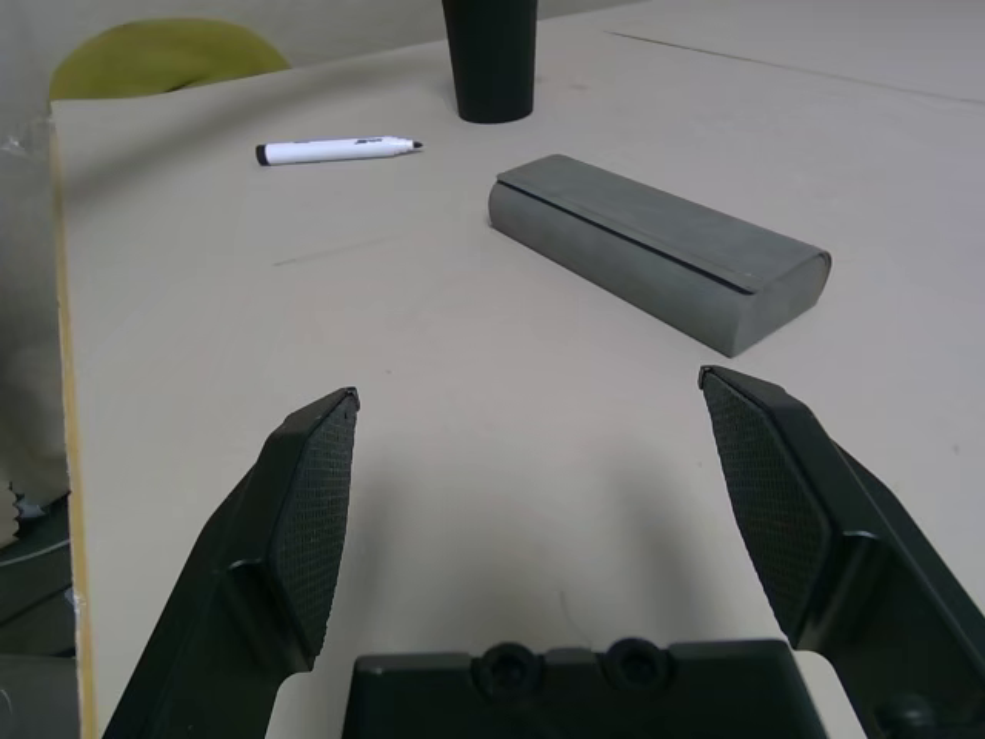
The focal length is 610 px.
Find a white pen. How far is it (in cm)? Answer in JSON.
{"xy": [293, 153], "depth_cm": 41.0}
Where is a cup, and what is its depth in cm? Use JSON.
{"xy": [490, 31], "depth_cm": 40.5}
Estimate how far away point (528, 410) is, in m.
0.211
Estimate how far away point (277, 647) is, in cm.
8.8
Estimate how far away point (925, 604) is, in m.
0.069
